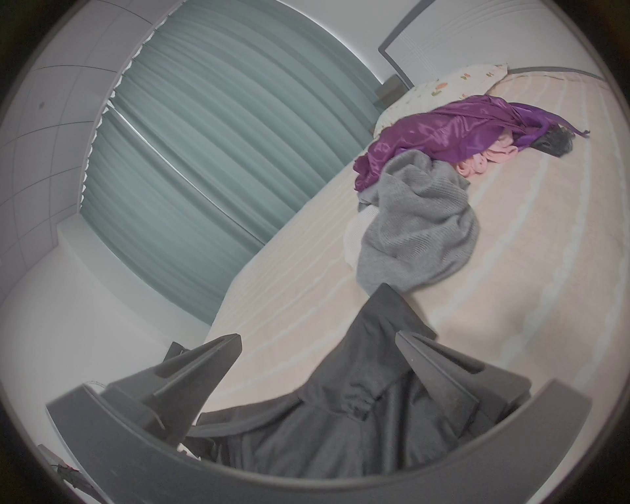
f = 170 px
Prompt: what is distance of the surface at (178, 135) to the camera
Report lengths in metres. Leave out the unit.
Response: 0.994

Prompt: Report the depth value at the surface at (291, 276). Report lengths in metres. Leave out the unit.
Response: 0.488

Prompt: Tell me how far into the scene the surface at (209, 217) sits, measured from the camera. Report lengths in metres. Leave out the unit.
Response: 1.371

